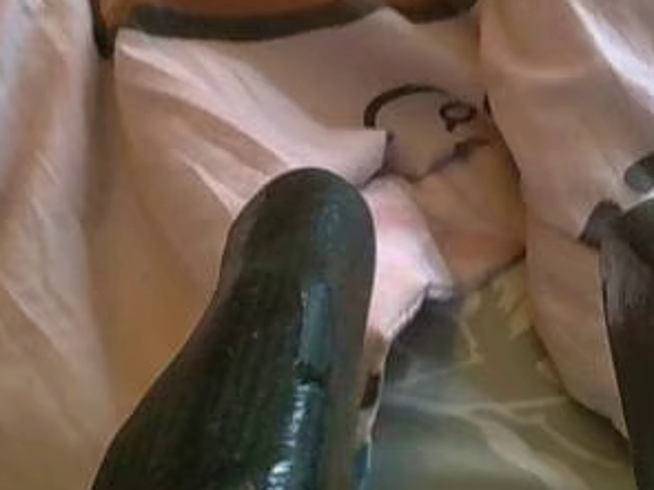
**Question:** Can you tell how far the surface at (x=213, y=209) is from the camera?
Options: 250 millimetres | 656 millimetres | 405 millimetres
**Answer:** 250 millimetres

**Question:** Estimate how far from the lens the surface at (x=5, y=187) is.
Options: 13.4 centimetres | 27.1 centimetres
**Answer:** 27.1 centimetres

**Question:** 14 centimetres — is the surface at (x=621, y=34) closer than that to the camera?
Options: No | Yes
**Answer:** No

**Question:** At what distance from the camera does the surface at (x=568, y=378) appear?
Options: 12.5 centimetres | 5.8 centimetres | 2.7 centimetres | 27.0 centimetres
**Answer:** 27.0 centimetres

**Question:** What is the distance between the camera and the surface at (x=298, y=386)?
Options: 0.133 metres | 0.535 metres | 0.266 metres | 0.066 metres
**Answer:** 0.066 metres

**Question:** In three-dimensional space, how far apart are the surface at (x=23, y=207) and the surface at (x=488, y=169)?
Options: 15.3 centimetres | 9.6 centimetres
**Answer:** 15.3 centimetres

